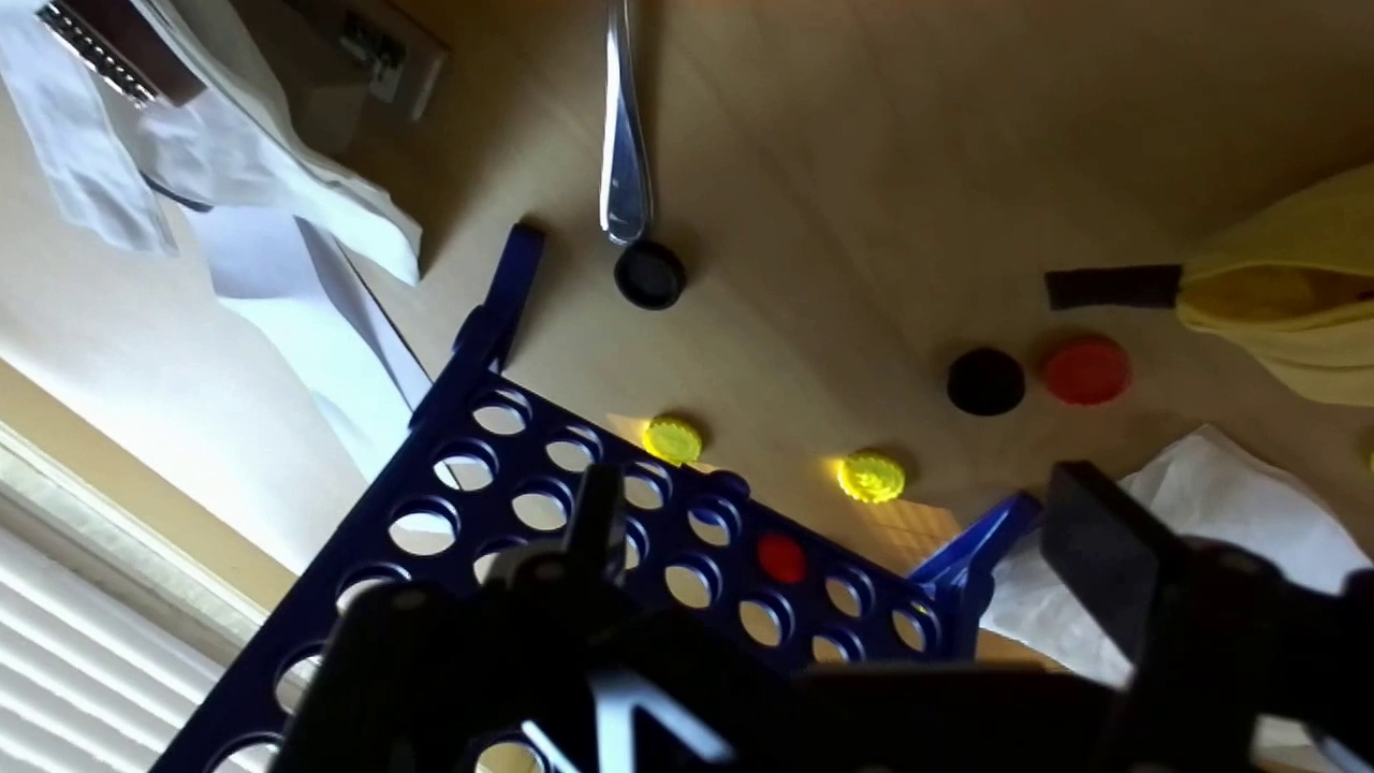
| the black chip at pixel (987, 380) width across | 3.1cm |
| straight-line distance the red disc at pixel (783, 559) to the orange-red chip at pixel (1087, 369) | 14.9cm |
